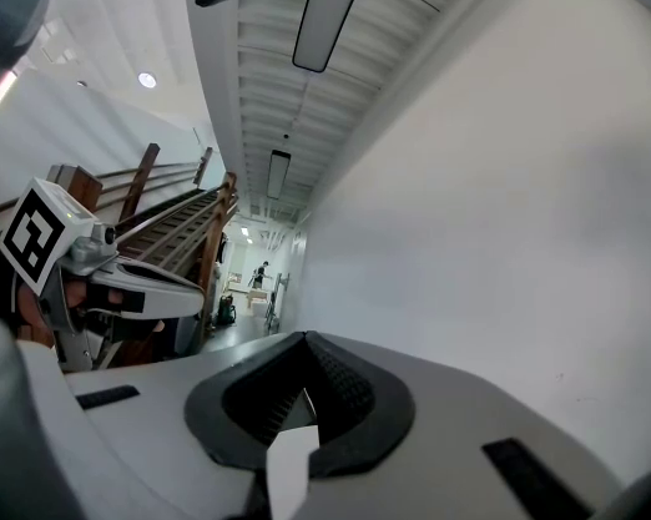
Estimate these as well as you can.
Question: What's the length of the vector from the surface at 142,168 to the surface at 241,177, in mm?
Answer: about 1572 mm

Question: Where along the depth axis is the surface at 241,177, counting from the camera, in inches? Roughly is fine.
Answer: about 101 in

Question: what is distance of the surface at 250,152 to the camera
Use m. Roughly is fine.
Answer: about 2.14 m

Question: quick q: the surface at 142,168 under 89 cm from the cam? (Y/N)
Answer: N

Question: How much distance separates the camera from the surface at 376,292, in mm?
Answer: about 938 mm

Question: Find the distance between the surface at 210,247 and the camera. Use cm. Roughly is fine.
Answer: about 218 cm

